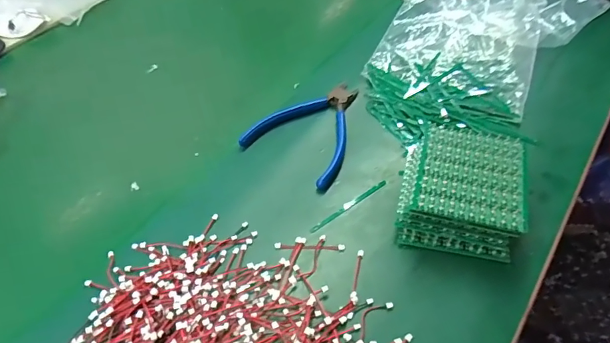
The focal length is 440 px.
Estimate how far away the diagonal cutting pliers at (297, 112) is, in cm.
45.6
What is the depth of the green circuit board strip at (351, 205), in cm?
39.5
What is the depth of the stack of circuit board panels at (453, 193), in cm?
36.7
